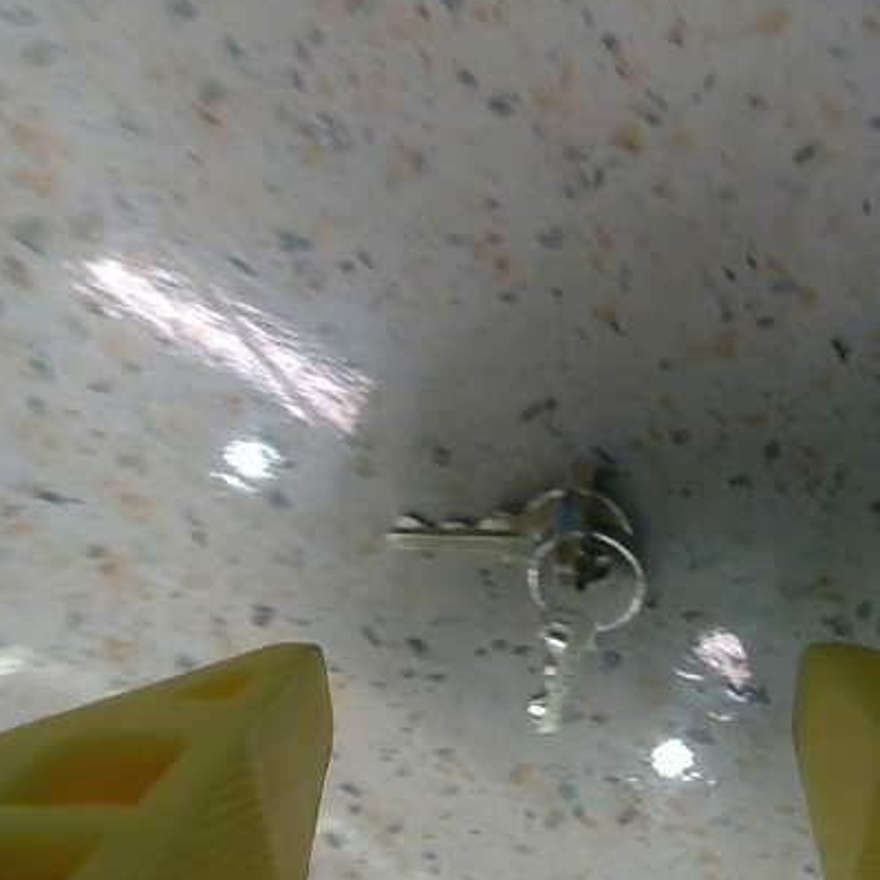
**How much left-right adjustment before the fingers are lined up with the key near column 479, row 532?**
1.0 cm to the left

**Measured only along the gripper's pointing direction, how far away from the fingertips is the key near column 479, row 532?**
2.0 cm

